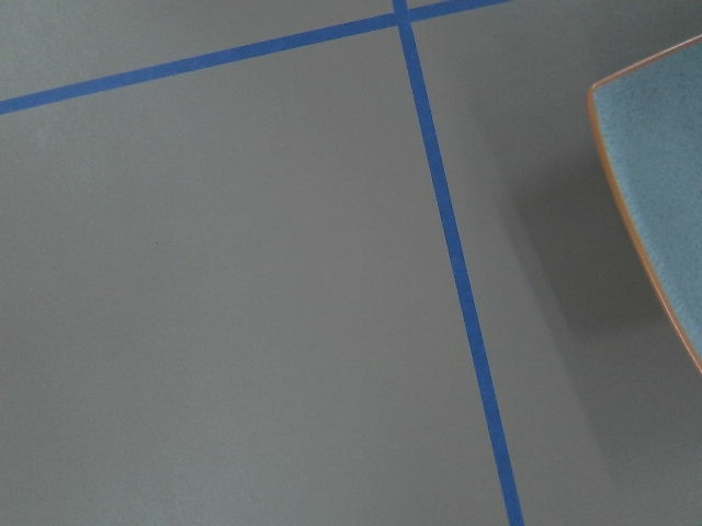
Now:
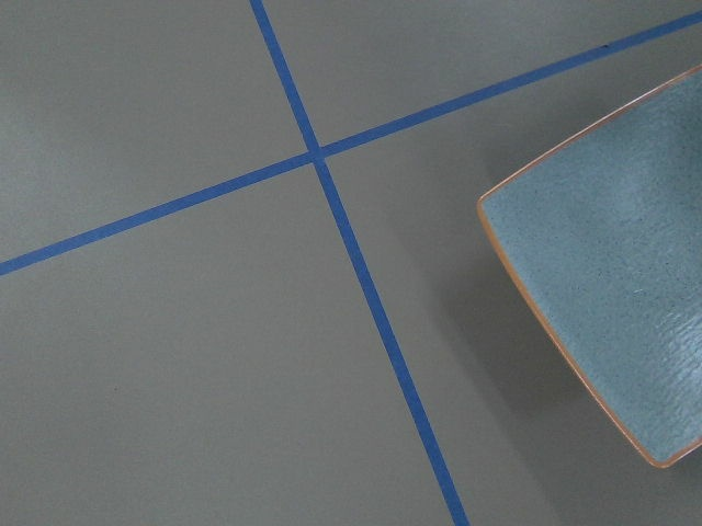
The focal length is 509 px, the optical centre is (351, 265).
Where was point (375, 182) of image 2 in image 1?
[464, 59]
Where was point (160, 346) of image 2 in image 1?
[208, 205]
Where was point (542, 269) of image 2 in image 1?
[643, 178]
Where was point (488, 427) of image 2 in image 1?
[539, 340]
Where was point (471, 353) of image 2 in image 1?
[535, 262]
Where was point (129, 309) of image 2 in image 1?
[179, 161]
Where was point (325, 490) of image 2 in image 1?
[361, 375]
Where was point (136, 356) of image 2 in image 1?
[182, 212]
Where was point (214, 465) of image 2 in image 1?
[252, 333]
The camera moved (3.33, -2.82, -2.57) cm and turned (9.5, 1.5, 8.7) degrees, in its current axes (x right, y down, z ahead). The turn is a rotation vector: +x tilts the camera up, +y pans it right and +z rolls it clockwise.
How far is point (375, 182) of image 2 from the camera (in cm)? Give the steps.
In image 1: (464, 59)
Lens distortion: small
Corrected for the turn = (464, 59) rotated by (-9.5, -1.5, -8.7) degrees = (420, 140)
Shift in x = 420 - 375 = 45 px
Pixels from centre = 420 - 351 = 69 px
Depth = (focal length * move right - pixels from centre * move ahead) / shift = (509 * 3.33 - 69 * (-2.57)) / 45 = (1694.97 - (-177.33)) / 45 = 1872.3 / 45 = 41.6 cm
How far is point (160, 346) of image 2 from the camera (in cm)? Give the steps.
In image 1: (208, 205)
Lens distortion: small
Corrected for the turn = (208, 205) rotated by (-9.5, -1.5, -8.7) degrees = (193, 313)
Shift in x = 193 - 160 = 33 px
Pixels from centre = 193 - 351 = -158 px
Depth = (focal length * move right - pixels from centre * move ahead) / shift = (509 * 3.33 - (-158) * (-2.57)) / 33 = (1694.97 - 406.06) / 33 = 1288.91 / 33 = 39.1 cm
